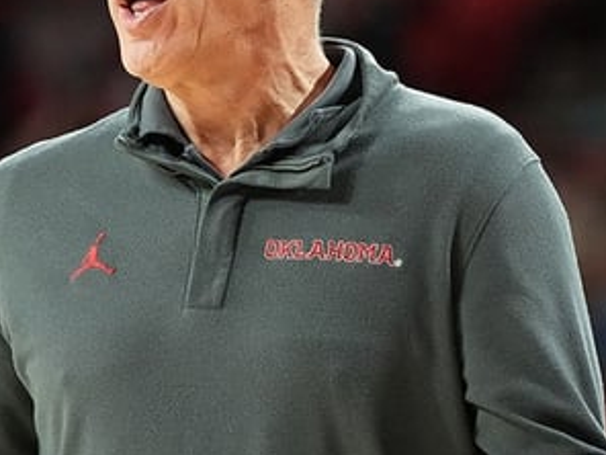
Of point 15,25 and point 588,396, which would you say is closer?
point 588,396

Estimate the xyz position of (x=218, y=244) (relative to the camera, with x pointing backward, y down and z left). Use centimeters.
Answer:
(-795, 3, 13)

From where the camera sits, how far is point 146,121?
27.6 feet

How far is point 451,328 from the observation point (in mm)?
7776

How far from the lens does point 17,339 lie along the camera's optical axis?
8343 millimetres

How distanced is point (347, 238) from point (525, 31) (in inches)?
988

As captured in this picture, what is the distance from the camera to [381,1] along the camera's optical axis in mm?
31709

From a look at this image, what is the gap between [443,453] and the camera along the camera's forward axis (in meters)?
7.83

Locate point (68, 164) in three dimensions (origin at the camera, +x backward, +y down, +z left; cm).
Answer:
(-856, -10, 38)

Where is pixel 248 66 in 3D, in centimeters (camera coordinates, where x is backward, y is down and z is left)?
(-830, -25, 9)

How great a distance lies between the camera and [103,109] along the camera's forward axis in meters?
29.1

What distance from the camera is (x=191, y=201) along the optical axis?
8155 mm

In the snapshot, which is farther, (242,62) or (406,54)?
(406,54)

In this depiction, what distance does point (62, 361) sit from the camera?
319 inches

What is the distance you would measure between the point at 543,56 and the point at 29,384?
2502cm

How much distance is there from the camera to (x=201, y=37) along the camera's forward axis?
8.19 m

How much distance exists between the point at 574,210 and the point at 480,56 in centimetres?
518

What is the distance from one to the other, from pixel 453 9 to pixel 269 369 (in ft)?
81.6

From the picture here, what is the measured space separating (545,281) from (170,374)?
59 cm

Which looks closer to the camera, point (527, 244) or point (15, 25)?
point (527, 244)

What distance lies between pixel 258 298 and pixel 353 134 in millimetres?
406
